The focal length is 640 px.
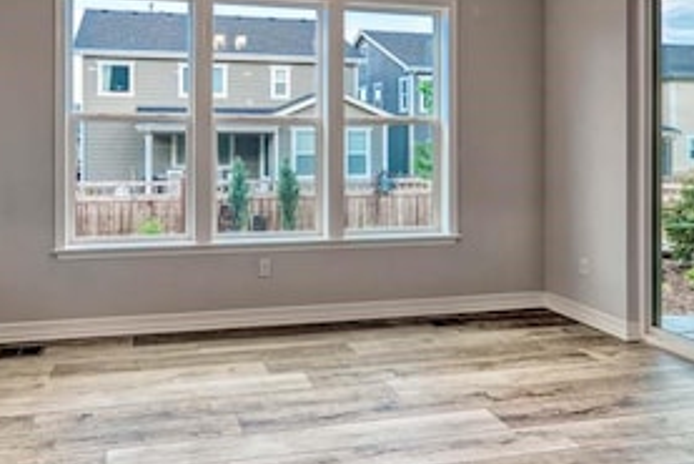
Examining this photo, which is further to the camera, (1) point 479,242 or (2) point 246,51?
(1) point 479,242

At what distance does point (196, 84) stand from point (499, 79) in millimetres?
2254

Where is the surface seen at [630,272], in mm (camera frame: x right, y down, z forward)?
(1748, 208, 4441)

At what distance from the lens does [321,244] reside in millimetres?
4516

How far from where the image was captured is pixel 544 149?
5.04m

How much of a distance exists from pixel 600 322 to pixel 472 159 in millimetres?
1361

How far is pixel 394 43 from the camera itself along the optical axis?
4.61 metres

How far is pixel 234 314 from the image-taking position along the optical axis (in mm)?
4347

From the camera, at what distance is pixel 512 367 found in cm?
386

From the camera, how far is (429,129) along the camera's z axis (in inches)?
188

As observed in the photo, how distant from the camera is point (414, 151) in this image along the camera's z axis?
4776 mm

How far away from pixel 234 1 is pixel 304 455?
284 cm

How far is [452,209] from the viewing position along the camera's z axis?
4863 millimetres

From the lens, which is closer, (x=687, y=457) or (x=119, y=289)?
(x=687, y=457)

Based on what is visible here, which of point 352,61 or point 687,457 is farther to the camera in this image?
point 352,61

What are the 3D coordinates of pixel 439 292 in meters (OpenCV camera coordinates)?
(0.63, 0.40, 4.90)

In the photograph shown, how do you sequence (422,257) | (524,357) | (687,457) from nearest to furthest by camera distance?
(687,457) < (524,357) < (422,257)

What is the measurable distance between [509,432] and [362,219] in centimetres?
199

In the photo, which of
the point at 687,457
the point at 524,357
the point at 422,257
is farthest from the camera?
the point at 422,257

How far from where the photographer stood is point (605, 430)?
313 centimetres

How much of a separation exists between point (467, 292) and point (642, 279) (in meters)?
1.13

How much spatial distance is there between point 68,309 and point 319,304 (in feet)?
5.49

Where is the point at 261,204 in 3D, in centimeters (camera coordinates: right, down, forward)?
(-62, -21, 442)
